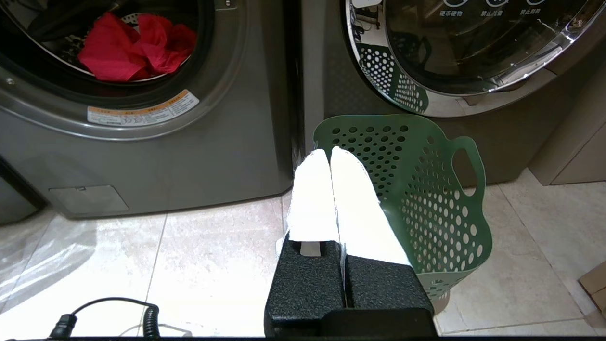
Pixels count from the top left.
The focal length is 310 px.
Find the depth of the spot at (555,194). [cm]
91.1

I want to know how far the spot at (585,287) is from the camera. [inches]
28.2

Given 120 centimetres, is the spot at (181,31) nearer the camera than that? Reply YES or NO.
YES.

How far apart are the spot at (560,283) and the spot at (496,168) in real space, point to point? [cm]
31.6

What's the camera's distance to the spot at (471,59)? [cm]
61.5

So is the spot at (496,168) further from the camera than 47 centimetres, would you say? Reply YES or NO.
YES.

